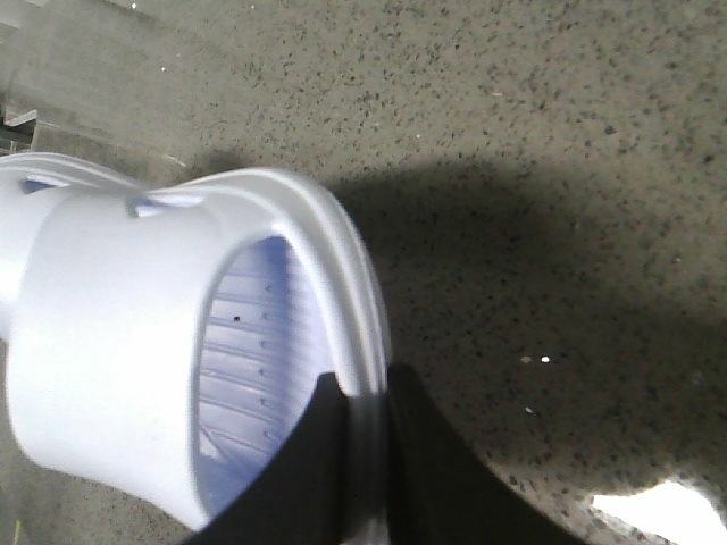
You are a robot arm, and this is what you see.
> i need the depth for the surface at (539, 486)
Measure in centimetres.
The distance between the lens and the surface at (539, 486) is 17.8 cm.
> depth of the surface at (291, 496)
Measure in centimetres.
The surface at (291, 496) is at a depth of 7.1 cm.
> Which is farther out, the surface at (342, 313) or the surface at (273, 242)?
Of the surface at (342, 313) and the surface at (273, 242), the one farther from the camera is the surface at (273, 242).
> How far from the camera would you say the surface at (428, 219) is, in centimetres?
The surface at (428, 219) appears at a camera distance of 23.1 cm.
